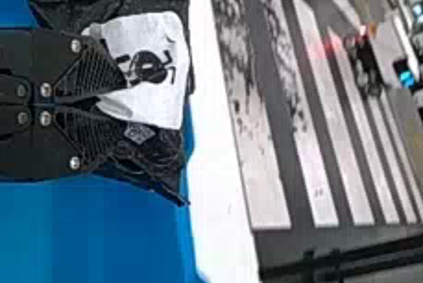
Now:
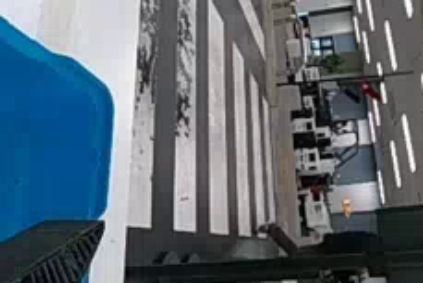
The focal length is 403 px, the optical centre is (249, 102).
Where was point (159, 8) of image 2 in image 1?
[245, 10]
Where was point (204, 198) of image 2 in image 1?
[339, 190]
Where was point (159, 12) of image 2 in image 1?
[246, 14]
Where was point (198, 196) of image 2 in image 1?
[332, 189]
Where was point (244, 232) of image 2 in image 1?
[391, 218]
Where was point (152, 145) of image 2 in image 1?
[272, 144]
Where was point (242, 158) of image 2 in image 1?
[368, 143]
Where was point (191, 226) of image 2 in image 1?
[332, 220]
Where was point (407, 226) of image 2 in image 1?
out of view
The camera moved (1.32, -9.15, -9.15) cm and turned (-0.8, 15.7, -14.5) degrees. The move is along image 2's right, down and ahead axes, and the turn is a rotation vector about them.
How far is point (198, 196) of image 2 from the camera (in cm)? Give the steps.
Same point in image 1: (332, 189)
Lens distortion: small
With the camera's turn undone = (332, 189) rotated by (0.8, -15.7, 14.5) degrees = (198, 186)
Shift in y = 186 - 196 = -10 px
Pixels from centre = 186 - 102 = 84 px
Depth = (focal length * move down - pixels from centre * move ahead) / shift = (403 * (-9.15) - 84 * (-9.15)) / (-10) = (-3687.45 - (-768.6)) / (-10) = -2918.85 / (-10) = 291.9 cm
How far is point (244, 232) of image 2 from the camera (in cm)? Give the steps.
Same point in image 1: (391, 218)
Lens distortion: small
With the camera's turn undone = (391, 218) rotated by (0.8, -15.7, 14.5) degrees = (245, 224)
Shift in y = 224 - 232 = -8 px, too small to triangulate
Estimated depth: about 397.0 cm
